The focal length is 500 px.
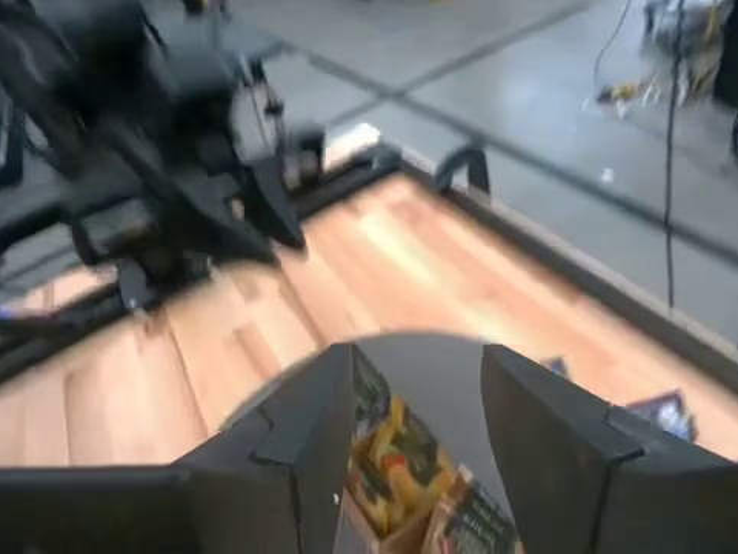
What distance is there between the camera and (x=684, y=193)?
5.931 ft

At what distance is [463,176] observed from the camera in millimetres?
689

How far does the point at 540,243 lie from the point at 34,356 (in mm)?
631

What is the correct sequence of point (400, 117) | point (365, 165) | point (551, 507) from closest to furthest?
point (551, 507), point (365, 165), point (400, 117)

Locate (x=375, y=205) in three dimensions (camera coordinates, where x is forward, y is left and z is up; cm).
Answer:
(71.1, -1.0, 10.2)

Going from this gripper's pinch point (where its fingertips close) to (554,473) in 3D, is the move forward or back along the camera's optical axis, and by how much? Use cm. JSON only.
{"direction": "back", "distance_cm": 3.5}

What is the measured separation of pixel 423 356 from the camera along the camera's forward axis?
49.7 centimetres

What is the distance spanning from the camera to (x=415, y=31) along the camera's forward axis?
12.485 feet

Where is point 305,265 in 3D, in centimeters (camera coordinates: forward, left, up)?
(65.0, 8.3, 1.5)

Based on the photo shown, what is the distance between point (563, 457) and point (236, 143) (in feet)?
1.07

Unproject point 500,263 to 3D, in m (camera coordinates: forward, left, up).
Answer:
(0.567, -0.150, 0.015)

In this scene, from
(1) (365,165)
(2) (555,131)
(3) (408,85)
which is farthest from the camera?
(3) (408,85)

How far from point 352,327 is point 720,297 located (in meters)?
1.38

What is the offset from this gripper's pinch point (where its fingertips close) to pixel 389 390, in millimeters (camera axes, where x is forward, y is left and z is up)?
(278, -4, -69)

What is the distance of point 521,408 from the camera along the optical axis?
8.4cm

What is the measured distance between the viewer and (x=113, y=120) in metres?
0.31

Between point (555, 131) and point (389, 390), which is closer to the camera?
point (389, 390)

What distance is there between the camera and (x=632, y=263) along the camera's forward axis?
1.62m

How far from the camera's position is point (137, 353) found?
0.60 m

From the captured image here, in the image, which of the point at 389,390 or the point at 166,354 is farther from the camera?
the point at 166,354

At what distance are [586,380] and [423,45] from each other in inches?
141.06

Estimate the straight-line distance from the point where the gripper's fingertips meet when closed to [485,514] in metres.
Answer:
0.24

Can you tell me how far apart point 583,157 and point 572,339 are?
1887 mm

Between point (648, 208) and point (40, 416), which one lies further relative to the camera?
point (648, 208)

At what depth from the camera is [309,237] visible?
0.69m

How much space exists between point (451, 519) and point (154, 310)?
1.596ft

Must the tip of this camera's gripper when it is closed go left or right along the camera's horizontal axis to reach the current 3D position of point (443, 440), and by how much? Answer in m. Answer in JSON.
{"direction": "right", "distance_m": 0.052}
